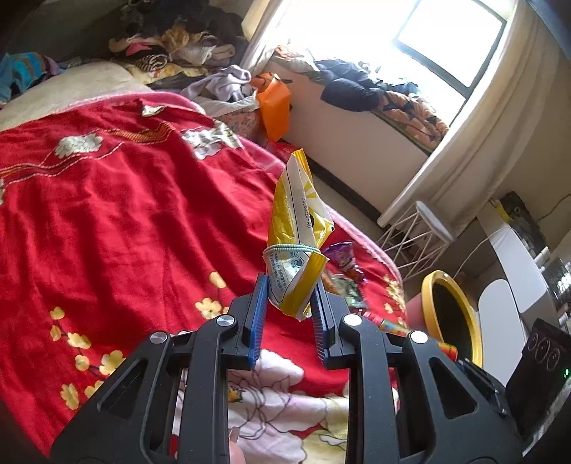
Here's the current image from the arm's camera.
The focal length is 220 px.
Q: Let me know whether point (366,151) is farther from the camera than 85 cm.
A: yes
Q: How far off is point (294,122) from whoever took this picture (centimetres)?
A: The camera is 149.7 cm from point (294,122).
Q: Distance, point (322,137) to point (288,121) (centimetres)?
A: It comes to 26.7 cm.
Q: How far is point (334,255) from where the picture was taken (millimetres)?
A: Point (334,255) sits about 293 mm away.
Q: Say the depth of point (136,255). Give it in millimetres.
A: The camera is 172 mm from point (136,255).
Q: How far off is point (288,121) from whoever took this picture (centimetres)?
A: 137.6 cm.
